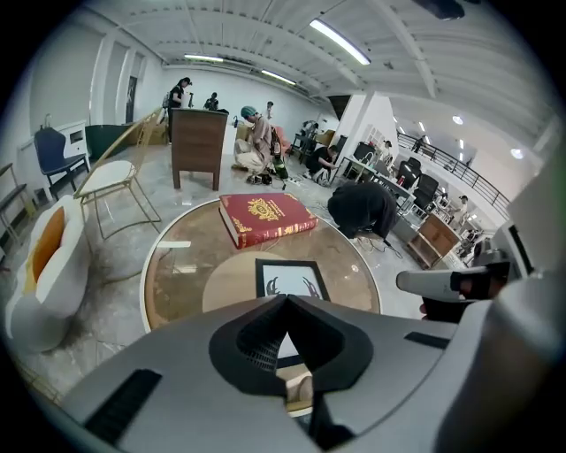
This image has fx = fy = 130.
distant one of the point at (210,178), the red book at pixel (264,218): point at (210,178)
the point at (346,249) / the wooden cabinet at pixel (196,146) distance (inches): 52.9
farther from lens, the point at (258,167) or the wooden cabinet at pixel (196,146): point at (258,167)
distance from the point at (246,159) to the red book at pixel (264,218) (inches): 63.6
